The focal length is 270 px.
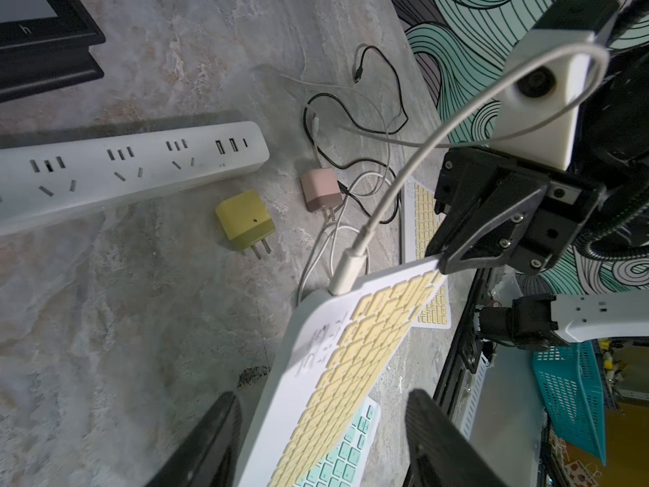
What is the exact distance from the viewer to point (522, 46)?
0.511 feet

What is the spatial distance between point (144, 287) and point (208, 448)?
7.81 inches

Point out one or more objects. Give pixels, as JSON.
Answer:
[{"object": "white plug", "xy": [345, 270]}]

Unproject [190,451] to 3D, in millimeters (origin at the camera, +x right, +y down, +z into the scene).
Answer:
(-34, 49, 67)

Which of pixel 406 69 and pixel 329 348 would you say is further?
pixel 406 69

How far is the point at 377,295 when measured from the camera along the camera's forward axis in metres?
0.143

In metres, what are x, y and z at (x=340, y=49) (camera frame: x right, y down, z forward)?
(0.024, -0.283, 0.431)

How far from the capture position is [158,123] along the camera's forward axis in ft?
0.824

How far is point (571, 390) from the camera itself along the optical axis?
69.1 centimetres

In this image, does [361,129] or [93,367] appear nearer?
[93,367]

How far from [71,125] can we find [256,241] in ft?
0.537

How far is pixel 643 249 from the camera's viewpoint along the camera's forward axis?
245mm

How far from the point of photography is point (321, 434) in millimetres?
191

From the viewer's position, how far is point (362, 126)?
0.438 metres

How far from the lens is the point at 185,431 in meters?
0.226

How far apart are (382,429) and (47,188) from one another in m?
0.414

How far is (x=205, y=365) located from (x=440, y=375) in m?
0.400
